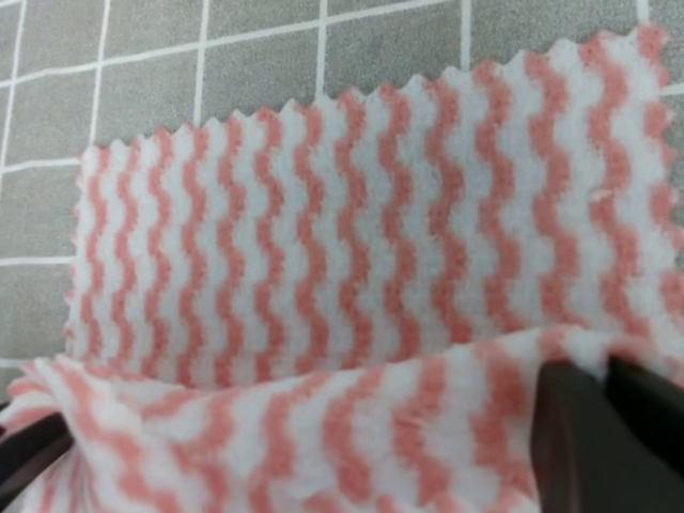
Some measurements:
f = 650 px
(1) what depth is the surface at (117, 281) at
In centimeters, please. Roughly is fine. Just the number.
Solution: 23
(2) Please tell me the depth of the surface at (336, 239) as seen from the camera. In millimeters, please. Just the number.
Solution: 198
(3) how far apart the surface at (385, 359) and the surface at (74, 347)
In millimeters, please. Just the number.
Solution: 116
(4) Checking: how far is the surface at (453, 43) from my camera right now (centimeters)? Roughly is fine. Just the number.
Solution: 20
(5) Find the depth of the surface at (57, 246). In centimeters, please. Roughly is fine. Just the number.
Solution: 24
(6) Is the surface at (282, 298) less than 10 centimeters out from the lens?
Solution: No.
